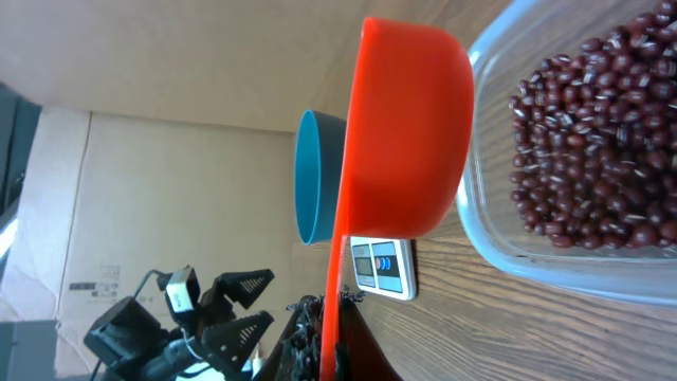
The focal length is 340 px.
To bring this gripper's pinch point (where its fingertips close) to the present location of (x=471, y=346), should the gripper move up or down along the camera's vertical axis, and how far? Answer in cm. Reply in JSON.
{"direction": "down", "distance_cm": 9.2}

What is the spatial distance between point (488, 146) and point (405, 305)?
25.3 centimetres

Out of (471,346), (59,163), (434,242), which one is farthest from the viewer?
(59,163)

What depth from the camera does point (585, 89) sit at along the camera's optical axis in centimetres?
14.8

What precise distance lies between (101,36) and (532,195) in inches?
31.01

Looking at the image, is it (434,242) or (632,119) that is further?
(434,242)

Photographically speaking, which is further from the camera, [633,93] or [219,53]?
[219,53]

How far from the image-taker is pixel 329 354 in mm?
66

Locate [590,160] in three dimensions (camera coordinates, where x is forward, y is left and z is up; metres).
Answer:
(0.145, -0.109, 0.012)

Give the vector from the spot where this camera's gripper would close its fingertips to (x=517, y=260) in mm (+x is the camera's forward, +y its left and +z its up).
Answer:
(48, -76, 5)

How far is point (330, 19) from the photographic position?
1.891ft

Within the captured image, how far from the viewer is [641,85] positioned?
13.2 centimetres

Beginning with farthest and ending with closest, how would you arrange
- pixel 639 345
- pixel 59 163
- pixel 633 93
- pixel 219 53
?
pixel 59 163, pixel 219 53, pixel 639 345, pixel 633 93

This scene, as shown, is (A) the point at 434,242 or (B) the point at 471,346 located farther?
(A) the point at 434,242

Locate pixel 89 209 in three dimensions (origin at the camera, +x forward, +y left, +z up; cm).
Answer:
(108.6, 78.6, -6.4)

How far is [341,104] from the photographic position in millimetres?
659

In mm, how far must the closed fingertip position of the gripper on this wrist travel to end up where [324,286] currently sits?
665

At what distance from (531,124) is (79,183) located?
1.29 meters

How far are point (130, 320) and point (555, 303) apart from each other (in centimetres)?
47.0

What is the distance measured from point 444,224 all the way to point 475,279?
60 mm

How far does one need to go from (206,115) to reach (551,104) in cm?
104.9

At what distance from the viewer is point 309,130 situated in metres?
0.47

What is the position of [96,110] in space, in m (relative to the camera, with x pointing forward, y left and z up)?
(1.048, 0.735, 0.241)

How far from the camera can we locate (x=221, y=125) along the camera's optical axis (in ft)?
3.80

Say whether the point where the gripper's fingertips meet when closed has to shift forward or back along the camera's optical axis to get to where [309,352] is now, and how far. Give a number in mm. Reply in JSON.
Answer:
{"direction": "back", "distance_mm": 31}

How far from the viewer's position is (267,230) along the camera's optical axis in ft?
3.92

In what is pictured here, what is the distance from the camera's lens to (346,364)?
6.2 centimetres
